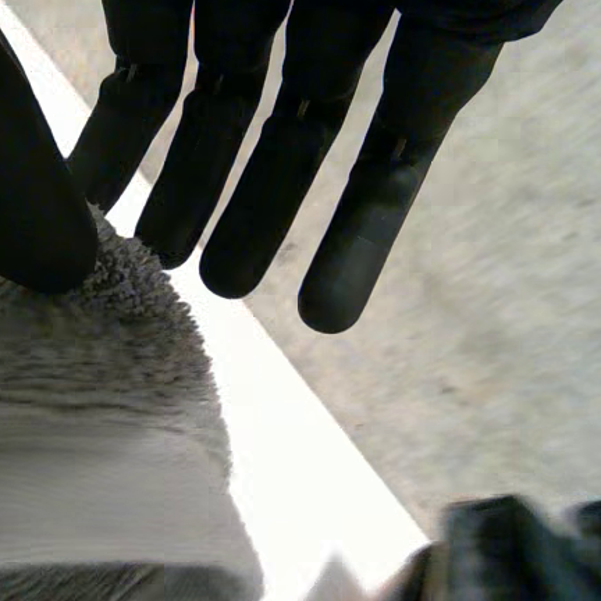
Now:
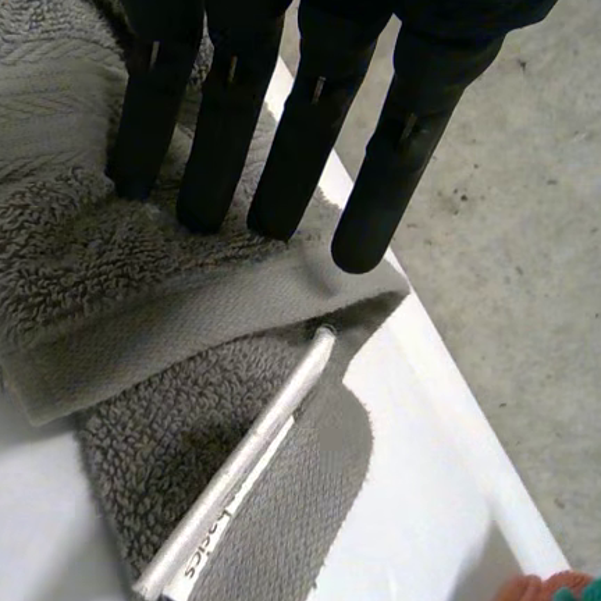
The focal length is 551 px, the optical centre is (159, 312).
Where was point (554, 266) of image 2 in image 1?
[372, 297]
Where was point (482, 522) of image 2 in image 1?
[318, 560]
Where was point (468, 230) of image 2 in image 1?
[298, 275]
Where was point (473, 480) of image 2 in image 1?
[314, 518]
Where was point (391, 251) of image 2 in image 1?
[240, 301]
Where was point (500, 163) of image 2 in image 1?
[310, 213]
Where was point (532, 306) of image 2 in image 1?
[363, 335]
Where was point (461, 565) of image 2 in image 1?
out of view
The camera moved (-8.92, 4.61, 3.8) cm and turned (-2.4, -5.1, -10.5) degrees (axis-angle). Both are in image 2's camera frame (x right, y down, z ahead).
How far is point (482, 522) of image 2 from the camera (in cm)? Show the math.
In image 1: (318, 560)
Lens distortion: small
Corrected for the turn = (318, 560) rotated by (2.4, 5.1, 10.5) degrees = (322, 568)
Parallax in x = 322 - 482 = -160 px
Pixels from centre = 322 - 159 = 163 px
Depth = (focal length * move right - pixels from centre * move ahead) / parallax = (551 * (-8.92) - 163 * 3.8) / (-160) = (-4914.92 - 619.4) / (-160) = -5534.32 / (-160) = 34.6 cm
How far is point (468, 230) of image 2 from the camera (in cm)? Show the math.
In image 1: (298, 275)
Lens distortion: small
Corrected for the turn = (298, 275) rotated by (2.4, 5.1, 10.5) degrees = (358, 282)
Parallax in x = 358 - 468 = -110 px
Pixels from centre = 358 - 159 = 199 px
Depth = (focal length * move right - pixels from centre * move ahead) / parallax = (551 * (-8.92) - 199 * 3.8) / (-110) = (-4914.92 - 756.2) / (-110) = -5671.12 / (-110) = 51.6 cm
